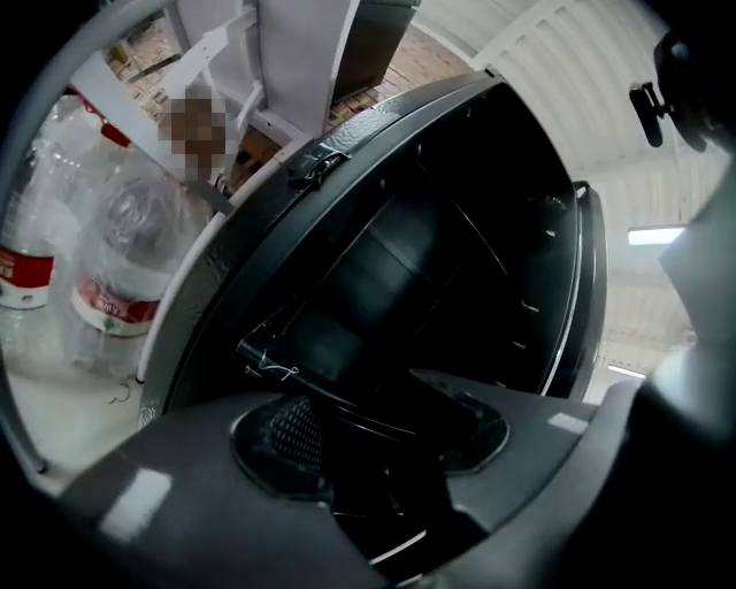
Q: What's the as-the-crow-flies distance from the spot at (x=297, y=176) to the dark flat shelf at (x=344, y=335) in cm? Roughly is fine. Tell me briefly.
A: ~36 centimeters
Q: I want to know how far the spot at (x=421, y=246) is from the spot at (x=321, y=147). I need it in cm. Roughly is fine. Tell me briefly.
A: Just about 41 centimeters.
Q: Tell me how much more distant the spot at (x=237, y=171) is than the spot at (x=321, y=147). I need it in cm. Roughly is fine. Tell me briefly.
A: Roughly 29 centimeters farther from the camera.
Q: Now determine: the spot at (x=297, y=176) or the dark flat shelf at (x=344, y=335), which is farther from the camera? Answer in a sentence.
A: The dark flat shelf at (x=344, y=335) sits farther back.
Q: Could you estimate how far the spot at (x=421, y=246) is from the camera in cm? Roughly is fine. Tell me briefly.
A: 45 centimeters.
